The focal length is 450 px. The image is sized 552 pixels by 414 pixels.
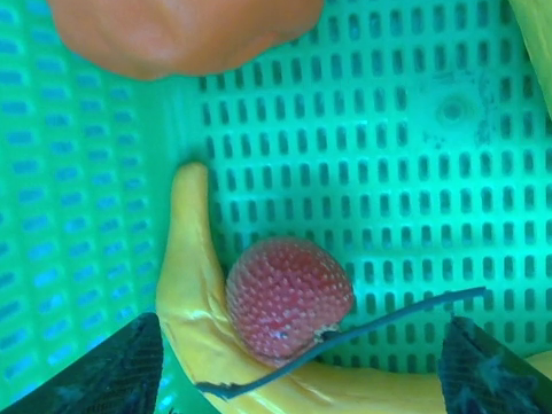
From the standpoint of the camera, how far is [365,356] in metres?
0.166

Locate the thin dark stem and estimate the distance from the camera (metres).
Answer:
[395,318], 0.155 metres

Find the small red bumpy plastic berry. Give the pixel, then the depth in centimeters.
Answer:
[286, 296], 13.9 centimeters

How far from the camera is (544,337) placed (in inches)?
5.95

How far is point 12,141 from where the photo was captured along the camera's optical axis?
109 millimetres

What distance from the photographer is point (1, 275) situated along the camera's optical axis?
0.352 feet

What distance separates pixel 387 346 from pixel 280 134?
8.5 centimetres

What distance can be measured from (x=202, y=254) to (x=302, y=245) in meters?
0.034

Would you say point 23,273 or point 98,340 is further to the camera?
point 98,340

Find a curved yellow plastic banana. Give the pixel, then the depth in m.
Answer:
(183, 271), 0.152 m

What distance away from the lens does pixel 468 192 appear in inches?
5.77

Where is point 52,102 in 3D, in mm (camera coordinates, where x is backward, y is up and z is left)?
(-118, 27, 58)

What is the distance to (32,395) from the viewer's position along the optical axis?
0.067 metres

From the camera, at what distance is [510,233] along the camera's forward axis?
0.146 meters

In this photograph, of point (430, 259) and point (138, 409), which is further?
point (430, 259)

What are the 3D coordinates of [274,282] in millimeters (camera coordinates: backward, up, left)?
(-140, -23, 0)

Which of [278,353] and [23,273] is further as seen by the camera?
[278,353]

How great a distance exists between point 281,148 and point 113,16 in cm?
7.2

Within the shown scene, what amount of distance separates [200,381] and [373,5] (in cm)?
13.3

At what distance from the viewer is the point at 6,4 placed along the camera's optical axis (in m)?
0.106
